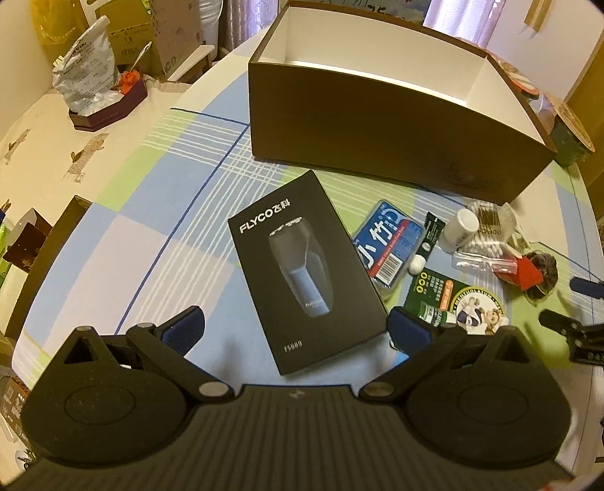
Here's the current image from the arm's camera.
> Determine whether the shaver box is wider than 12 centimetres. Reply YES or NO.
NO
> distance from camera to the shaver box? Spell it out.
seventeen centimetres
